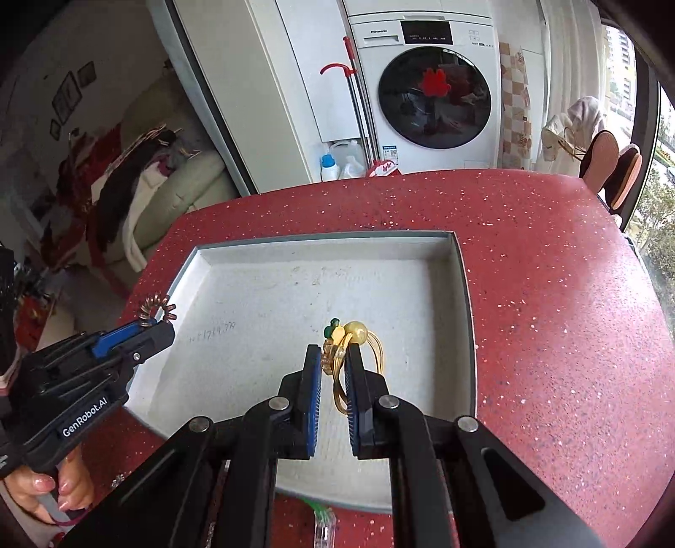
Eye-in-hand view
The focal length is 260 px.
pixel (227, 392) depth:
197 mm
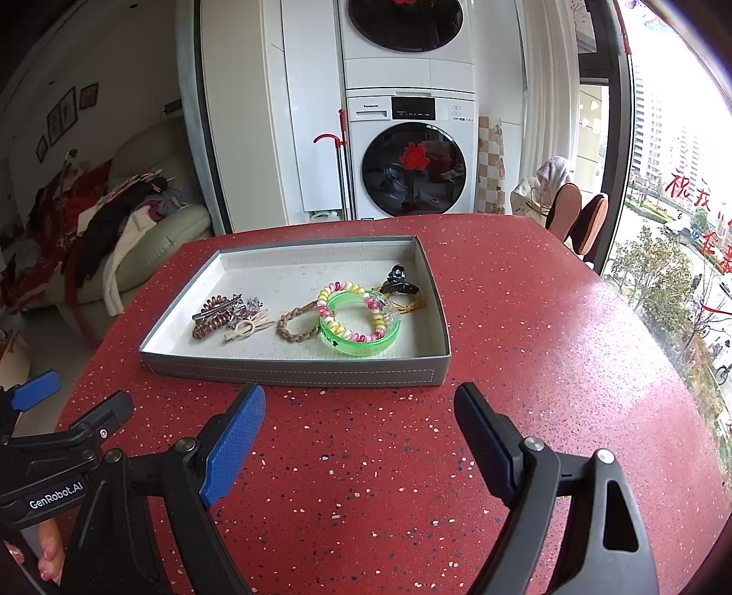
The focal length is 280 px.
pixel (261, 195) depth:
1004 mm
